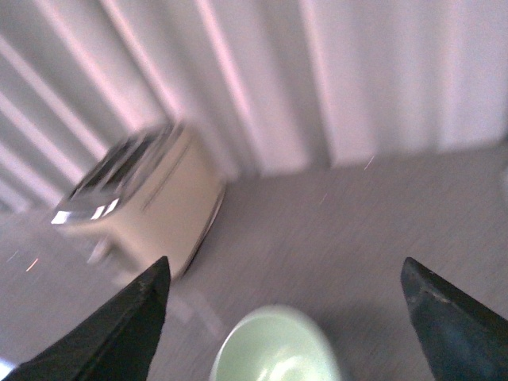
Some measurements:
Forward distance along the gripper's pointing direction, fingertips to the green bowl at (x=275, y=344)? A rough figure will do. 0.14 m
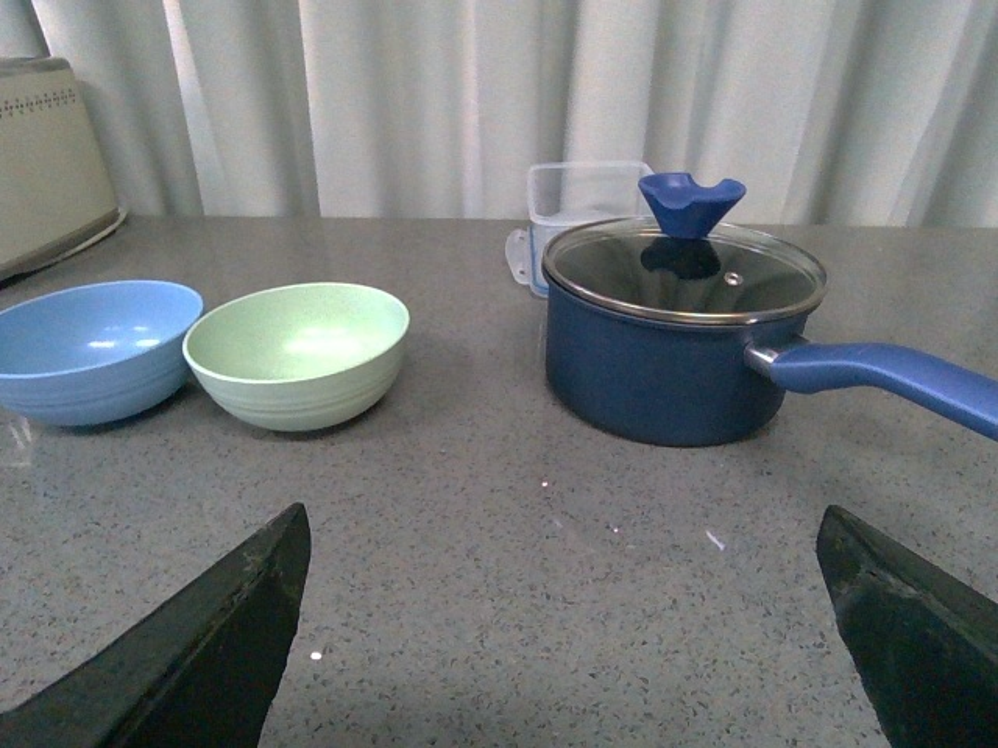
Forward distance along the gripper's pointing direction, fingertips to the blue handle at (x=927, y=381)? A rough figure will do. 0.14 m
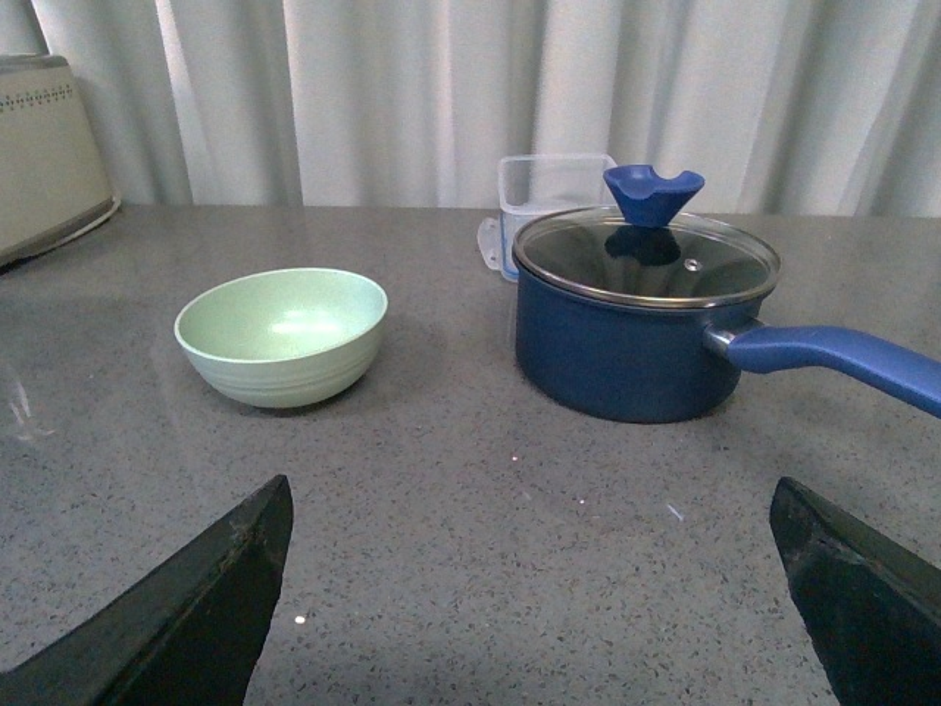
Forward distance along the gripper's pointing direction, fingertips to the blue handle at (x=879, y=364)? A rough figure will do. 0.14 m
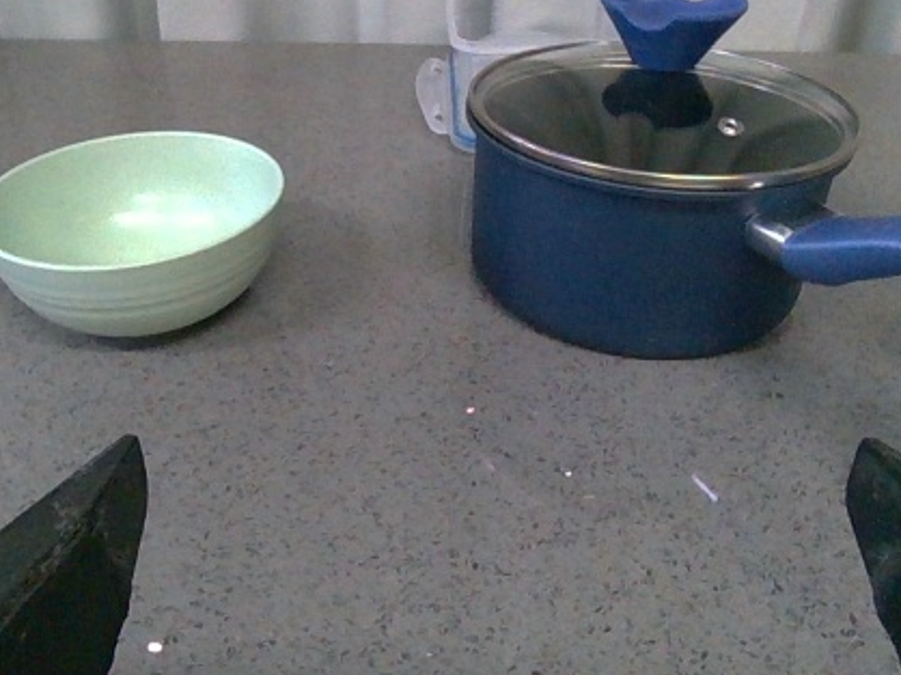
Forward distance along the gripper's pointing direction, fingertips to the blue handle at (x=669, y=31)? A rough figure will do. 0.27 m
